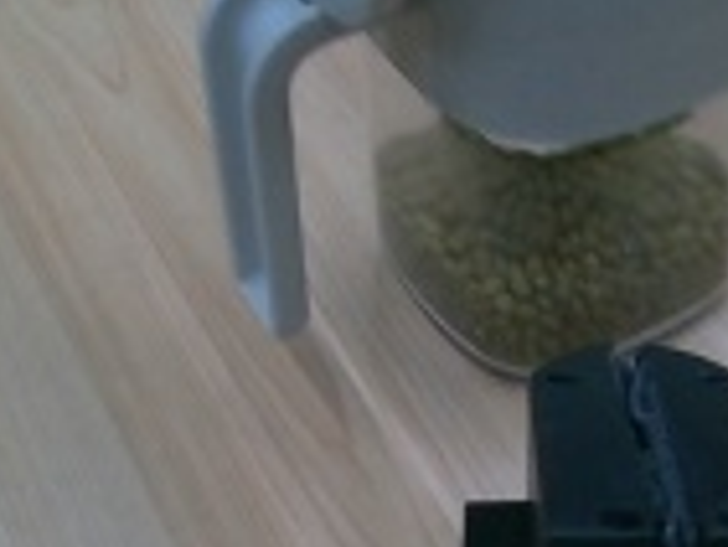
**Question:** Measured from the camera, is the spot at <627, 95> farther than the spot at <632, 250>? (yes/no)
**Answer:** no

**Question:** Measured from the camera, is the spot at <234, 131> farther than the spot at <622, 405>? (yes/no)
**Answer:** yes

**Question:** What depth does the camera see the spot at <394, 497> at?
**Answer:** Roughly 22.7 centimetres from the viewpoint.

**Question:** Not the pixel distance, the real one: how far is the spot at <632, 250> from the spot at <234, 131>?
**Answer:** It's about 8.0 centimetres.

